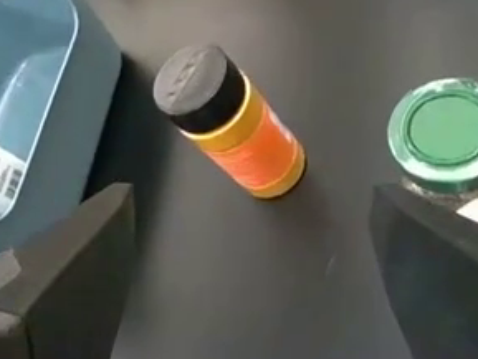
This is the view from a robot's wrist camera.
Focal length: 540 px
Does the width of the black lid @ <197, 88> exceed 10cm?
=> no
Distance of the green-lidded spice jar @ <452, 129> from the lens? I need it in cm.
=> 19.9cm
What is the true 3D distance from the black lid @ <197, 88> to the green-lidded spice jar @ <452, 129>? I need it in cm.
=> 12.1cm
